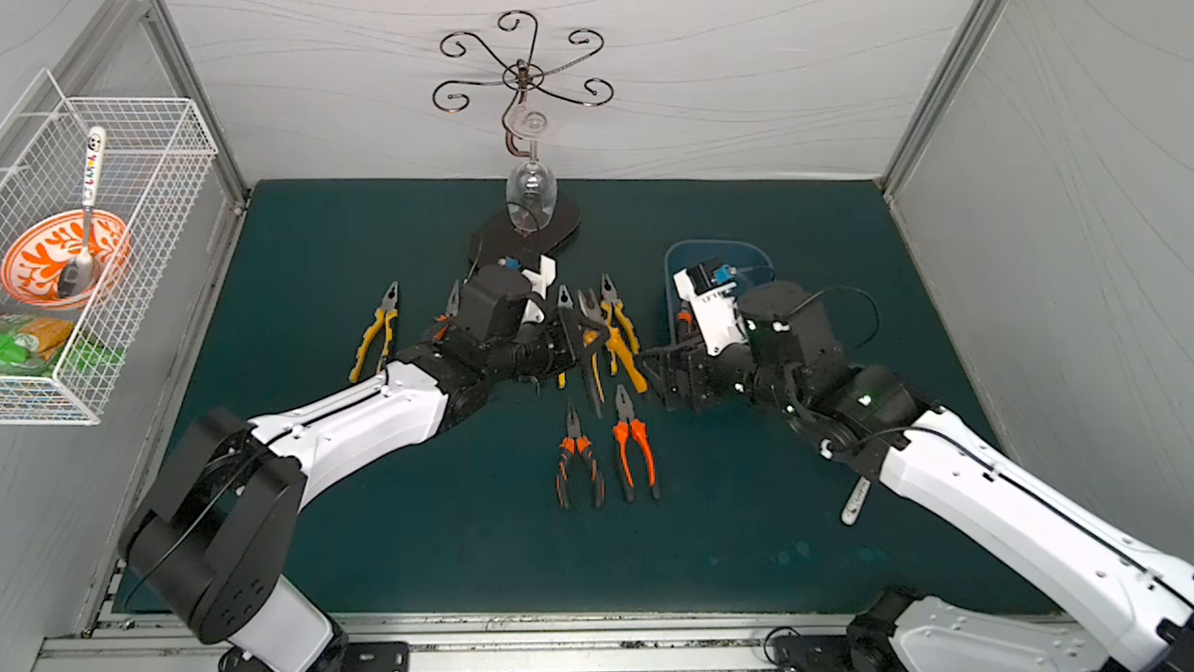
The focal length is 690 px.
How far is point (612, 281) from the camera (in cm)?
109.2
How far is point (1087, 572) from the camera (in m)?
0.43
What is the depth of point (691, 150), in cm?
123.6
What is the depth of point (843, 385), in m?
0.58
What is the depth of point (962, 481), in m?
0.49
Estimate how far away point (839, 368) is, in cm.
59.8
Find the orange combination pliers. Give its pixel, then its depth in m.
(626, 425), 0.929 m
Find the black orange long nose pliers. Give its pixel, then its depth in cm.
(576, 442), 92.0 cm
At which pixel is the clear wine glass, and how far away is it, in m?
(530, 194), 0.982 m
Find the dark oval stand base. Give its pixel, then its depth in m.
(565, 216), 1.166 m
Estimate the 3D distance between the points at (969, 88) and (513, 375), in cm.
87.2
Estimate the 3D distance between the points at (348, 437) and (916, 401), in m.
0.45
